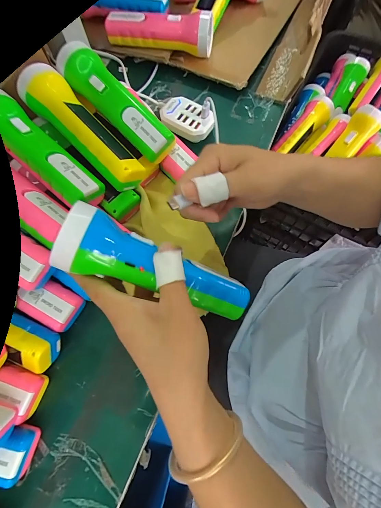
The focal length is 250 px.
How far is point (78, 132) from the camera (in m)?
0.27
